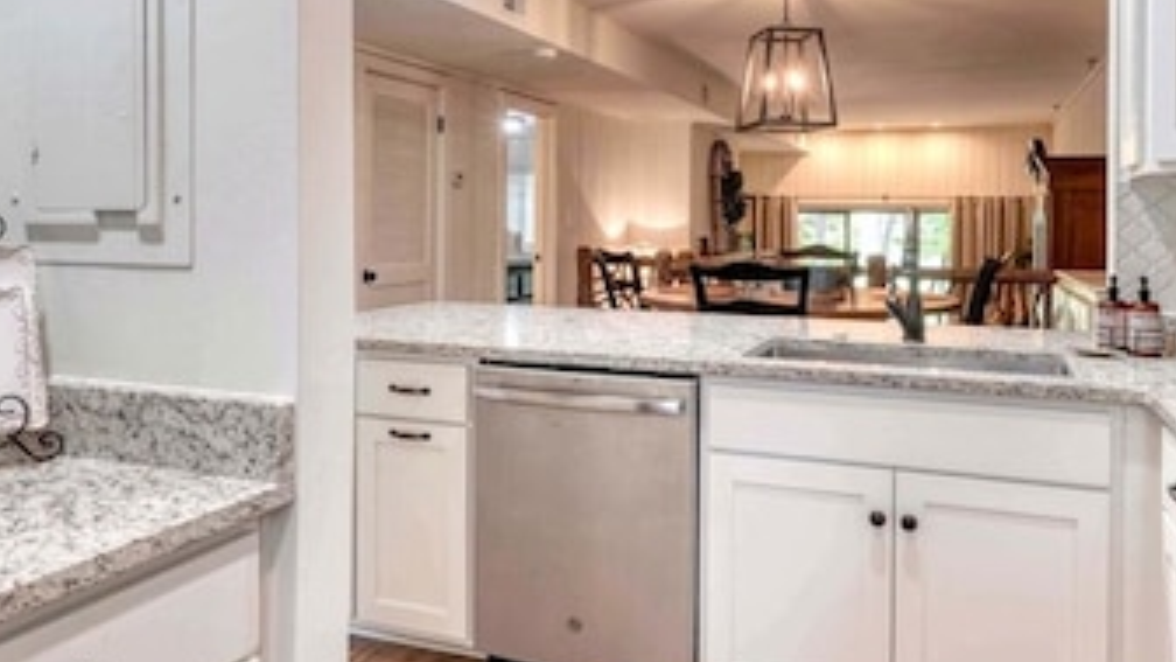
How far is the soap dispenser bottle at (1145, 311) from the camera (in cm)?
227.5
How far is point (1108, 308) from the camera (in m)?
2.371
